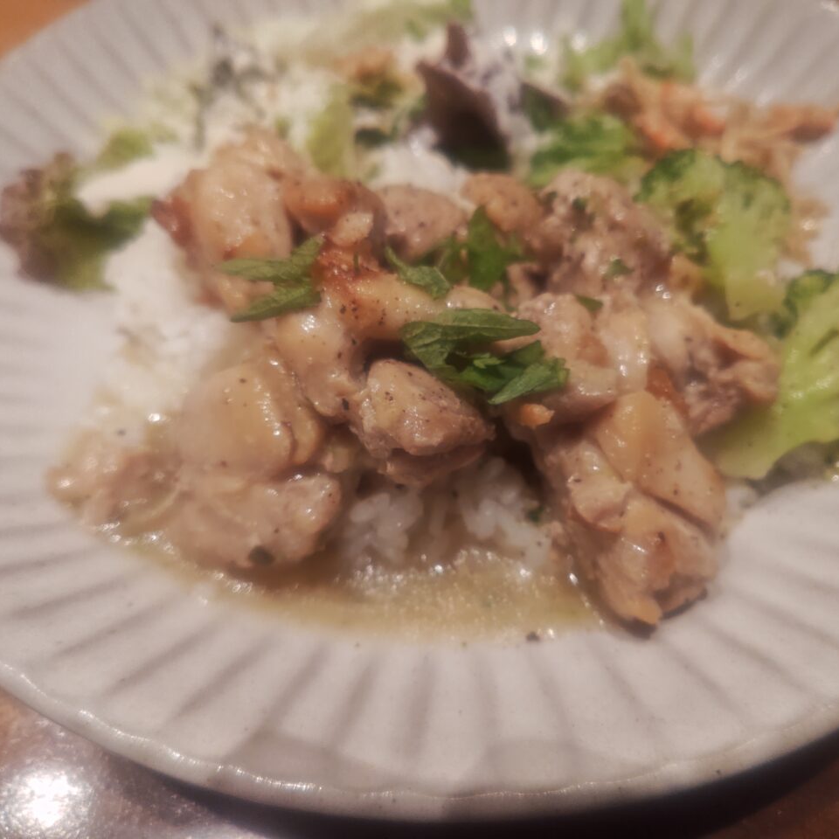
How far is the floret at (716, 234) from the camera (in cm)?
15.6
